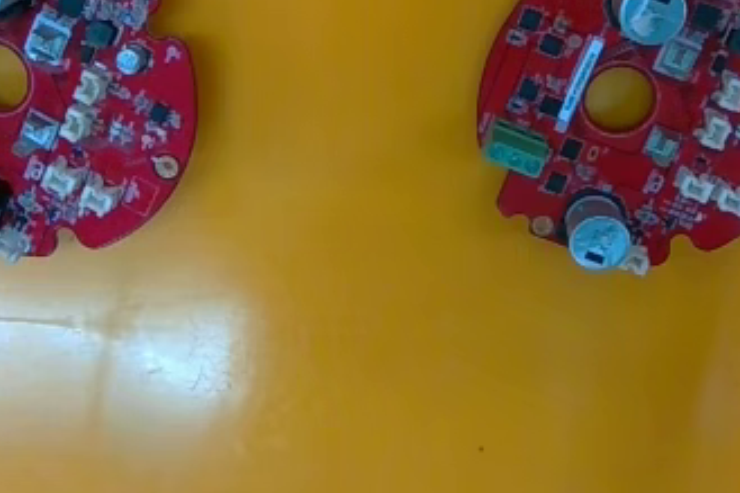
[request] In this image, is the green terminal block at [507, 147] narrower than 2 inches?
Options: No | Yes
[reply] Yes
